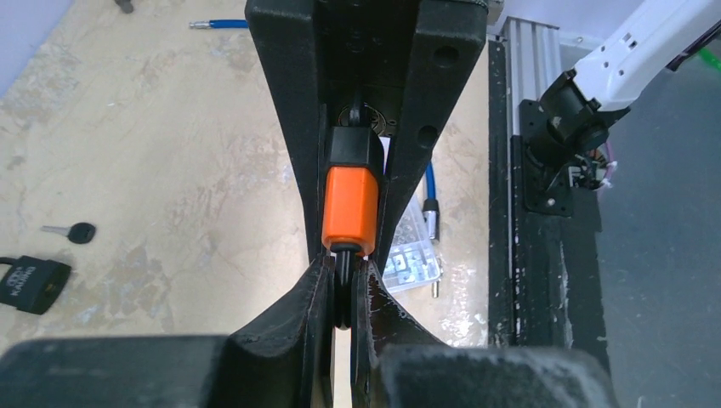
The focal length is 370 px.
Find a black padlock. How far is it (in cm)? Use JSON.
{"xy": [33, 282], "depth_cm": 39.0}
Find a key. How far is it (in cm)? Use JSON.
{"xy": [81, 233], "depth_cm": 44.0}
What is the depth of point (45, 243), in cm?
43.6
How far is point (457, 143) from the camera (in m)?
0.56
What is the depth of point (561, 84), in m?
0.45
